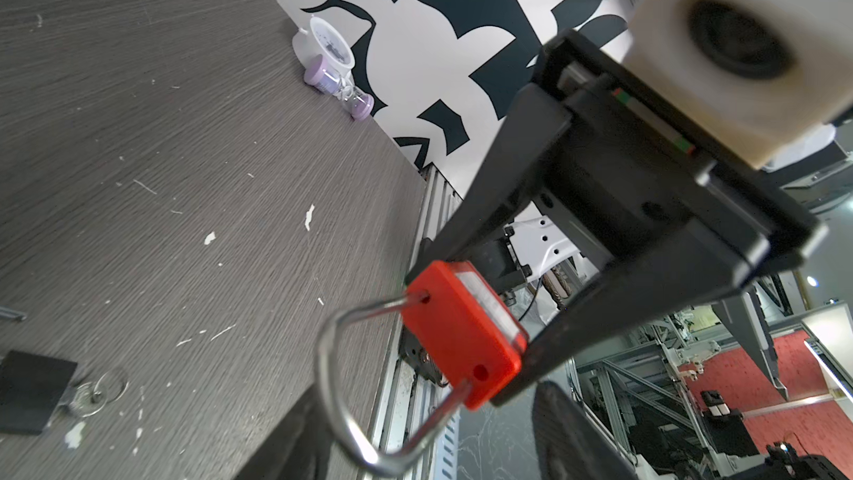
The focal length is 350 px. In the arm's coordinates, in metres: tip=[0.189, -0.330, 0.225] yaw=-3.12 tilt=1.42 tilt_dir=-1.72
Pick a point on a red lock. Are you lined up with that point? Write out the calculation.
Red lock: at (461, 323)
Where the gripper would land if lowered vertically: (427, 407)
Offset right in the picture ≈ 0.002 m
Offset up in the picture ≈ 0.020 m
Picture right, in the arm's axes = (cos(yaw), sin(yaw)) = (cos(-3.12), sin(-3.12)) = (-1.000, -0.022)
Picture up, in the arm's axes = (-sin(yaw), cos(yaw)) = (0.022, -1.000)
Move = offset right × picture right + offset up × picture up = 0.002 × (-1.000, -0.022) + 0.020 × (0.022, -1.000) = (-0.002, -0.020) m
Target = tip + move = (0.189, -0.330) + (-0.002, -0.020) = (0.187, -0.350) m
Distance to move = √((-0.002)² + (-0.020)²) = 0.02010 m
Lined up (within 0.02 m)? 0.02010 ≥ 0.02, so no
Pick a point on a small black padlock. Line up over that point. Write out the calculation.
Small black padlock: at (16, 406)
Where the gripper would land if lowered vertically: (427, 407)
Offset right in the picture ≈ -0.069 m
Offset up in the picture ≈ 0.034 m
Picture right, in the arm's axes = (cos(yaw), sin(yaw)) = (cos(-3.12), sin(-3.12)) = (-1.000, -0.022)
Picture up, in the arm's axes = (-sin(yaw), cos(yaw)) = (0.022, -1.000)
Move = offset right × picture right + offset up × picture up = -0.069 × (-1.000, -0.022) + 0.034 × (0.022, -1.000) = (0.070, -0.032) m
Target = tip + move = (0.189, -0.330) + (0.070, -0.032) = (0.259, -0.362) m
Distance to move = √(0.070² + (-0.032)²) = 0.077 m
Lined up before the move (within 0.02 m)? 0.077 ≥ 0.02, so no
